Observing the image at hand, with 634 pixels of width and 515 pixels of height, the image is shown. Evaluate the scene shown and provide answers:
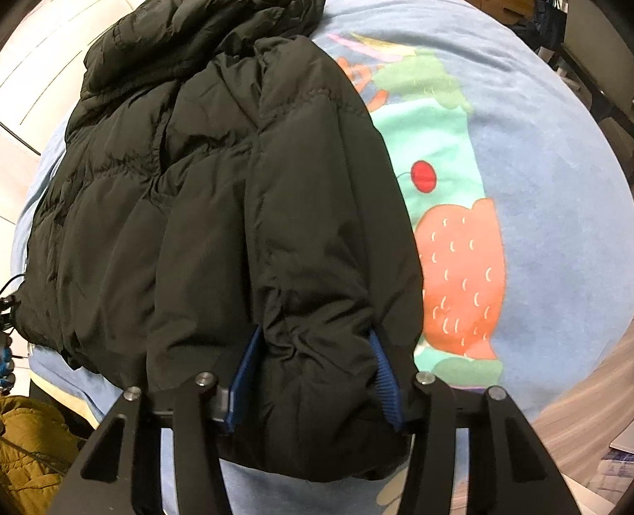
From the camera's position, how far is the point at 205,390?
0.07m

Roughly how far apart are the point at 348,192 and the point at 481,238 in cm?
9.2

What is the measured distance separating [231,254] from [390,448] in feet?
0.39

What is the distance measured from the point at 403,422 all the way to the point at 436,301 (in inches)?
3.64

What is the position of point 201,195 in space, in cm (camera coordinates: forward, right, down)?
(13.2, -6.6, -3.6)

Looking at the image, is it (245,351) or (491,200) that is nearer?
(245,351)

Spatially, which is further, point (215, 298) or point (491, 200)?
point (491, 200)

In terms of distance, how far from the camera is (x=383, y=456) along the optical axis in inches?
3.16

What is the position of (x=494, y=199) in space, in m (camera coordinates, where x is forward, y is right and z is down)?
(0.135, 0.118, -0.039)

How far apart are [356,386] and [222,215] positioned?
4.10 inches

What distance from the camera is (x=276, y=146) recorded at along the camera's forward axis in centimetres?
12.0

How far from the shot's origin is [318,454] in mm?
79

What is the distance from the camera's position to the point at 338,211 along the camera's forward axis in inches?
4.24

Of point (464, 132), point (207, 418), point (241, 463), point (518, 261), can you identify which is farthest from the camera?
point (464, 132)

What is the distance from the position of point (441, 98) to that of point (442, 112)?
0.02m

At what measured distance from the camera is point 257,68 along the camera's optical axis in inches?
6.30

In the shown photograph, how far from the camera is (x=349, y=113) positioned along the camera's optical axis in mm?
130

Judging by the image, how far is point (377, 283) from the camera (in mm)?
118

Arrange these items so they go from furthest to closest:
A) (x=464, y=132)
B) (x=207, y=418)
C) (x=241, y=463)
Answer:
(x=464, y=132) > (x=241, y=463) > (x=207, y=418)

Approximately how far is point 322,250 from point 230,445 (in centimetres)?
9.7

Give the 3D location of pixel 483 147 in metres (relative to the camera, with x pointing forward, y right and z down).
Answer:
(0.143, 0.121, -0.081)

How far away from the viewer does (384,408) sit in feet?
0.25

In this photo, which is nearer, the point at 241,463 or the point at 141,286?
the point at 241,463
